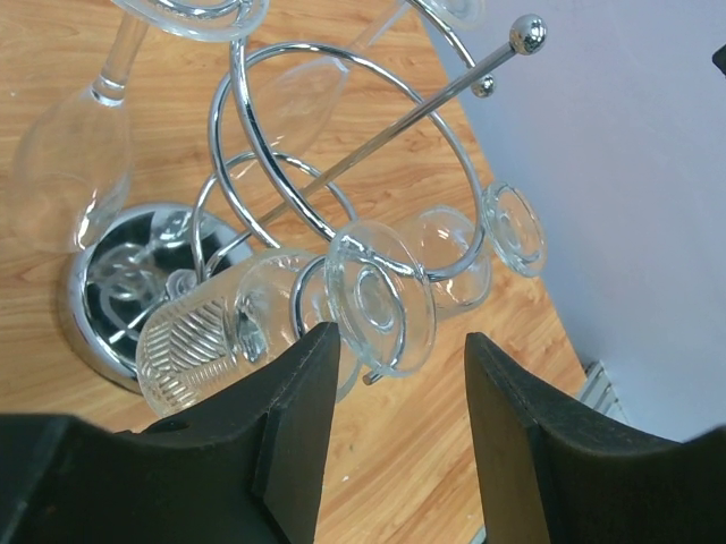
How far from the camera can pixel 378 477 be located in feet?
1.449

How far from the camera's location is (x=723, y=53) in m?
0.183

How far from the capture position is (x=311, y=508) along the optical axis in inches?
4.33

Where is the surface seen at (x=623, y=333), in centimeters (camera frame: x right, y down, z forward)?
(42.3, 10.0, 76.0)

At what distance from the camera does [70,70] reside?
1.260 ft

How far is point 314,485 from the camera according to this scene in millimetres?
114

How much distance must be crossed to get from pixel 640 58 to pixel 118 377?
0.725 m

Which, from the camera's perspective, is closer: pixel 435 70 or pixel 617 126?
pixel 617 126

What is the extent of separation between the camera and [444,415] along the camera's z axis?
0.521m

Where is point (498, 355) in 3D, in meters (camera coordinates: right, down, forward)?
(0.032, 0.020, 0.114)

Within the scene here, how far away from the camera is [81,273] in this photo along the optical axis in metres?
0.328

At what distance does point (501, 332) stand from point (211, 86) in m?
0.449

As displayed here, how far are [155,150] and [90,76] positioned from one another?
69 mm

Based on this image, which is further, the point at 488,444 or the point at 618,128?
the point at 618,128

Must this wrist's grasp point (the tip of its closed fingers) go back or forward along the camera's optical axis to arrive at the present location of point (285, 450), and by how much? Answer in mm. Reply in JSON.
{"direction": "back", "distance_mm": 65}

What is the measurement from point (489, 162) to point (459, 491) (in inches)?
21.48

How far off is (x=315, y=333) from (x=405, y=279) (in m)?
0.049

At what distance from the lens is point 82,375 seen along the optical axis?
323 mm

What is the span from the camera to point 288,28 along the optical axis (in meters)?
0.561

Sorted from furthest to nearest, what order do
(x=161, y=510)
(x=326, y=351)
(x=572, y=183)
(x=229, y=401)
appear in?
1. (x=572, y=183)
2. (x=326, y=351)
3. (x=229, y=401)
4. (x=161, y=510)

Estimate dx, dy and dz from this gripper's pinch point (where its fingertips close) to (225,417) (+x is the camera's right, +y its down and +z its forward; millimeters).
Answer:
(-33, 3, -69)

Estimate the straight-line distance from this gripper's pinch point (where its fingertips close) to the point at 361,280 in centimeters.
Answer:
2.7

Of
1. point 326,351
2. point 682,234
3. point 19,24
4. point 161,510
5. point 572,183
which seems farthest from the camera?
point 572,183

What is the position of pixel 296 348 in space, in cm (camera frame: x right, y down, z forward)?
(-1.6, 1.9, 12.1)

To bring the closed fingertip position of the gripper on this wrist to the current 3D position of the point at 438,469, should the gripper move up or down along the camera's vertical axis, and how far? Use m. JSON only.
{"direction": "down", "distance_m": 0.181}

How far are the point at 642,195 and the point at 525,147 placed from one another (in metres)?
0.196

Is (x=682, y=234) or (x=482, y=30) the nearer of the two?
(x=682, y=234)
